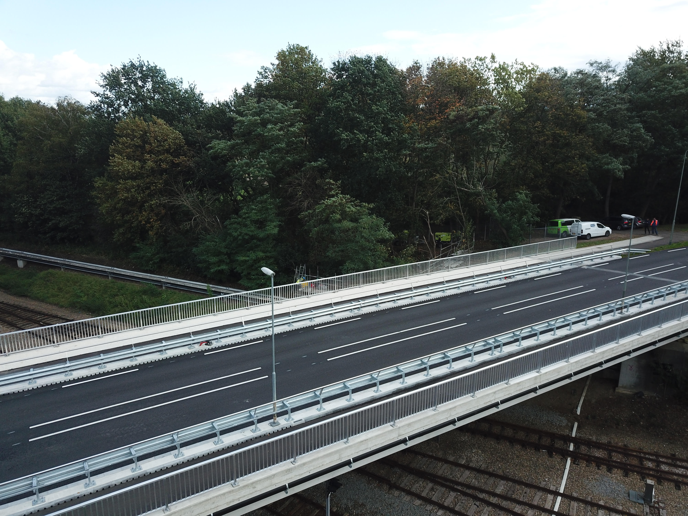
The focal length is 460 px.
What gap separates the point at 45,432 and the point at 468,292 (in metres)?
19.3

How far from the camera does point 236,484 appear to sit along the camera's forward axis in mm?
9609

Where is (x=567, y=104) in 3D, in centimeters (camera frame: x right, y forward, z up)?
(1782, 3638, 1224)

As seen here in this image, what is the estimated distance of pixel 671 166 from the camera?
135ft

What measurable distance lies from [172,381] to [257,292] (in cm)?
687

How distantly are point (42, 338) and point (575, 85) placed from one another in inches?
1689

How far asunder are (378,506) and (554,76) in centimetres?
3962

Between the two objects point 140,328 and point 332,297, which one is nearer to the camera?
point 140,328

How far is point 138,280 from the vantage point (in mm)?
35094

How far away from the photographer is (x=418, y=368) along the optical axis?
13812 millimetres

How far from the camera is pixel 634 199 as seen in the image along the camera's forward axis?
45.6 meters

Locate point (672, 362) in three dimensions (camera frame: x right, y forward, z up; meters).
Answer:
(15.36, 21.31, -4.87)

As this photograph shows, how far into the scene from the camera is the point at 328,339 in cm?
1830

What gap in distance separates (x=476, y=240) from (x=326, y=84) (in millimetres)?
18124

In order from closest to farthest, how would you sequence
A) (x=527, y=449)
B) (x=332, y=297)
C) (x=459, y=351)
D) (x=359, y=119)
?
(x=459, y=351) → (x=527, y=449) → (x=332, y=297) → (x=359, y=119)

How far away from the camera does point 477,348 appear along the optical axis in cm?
1509

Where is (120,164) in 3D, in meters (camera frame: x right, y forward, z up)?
(-16.14, 32.94, 6.80)

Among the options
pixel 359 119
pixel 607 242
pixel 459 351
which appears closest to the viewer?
pixel 459 351

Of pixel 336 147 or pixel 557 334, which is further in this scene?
pixel 336 147

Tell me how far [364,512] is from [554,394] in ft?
37.0

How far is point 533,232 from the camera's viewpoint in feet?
129

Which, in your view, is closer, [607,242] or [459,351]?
[459,351]

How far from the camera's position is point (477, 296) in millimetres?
23688
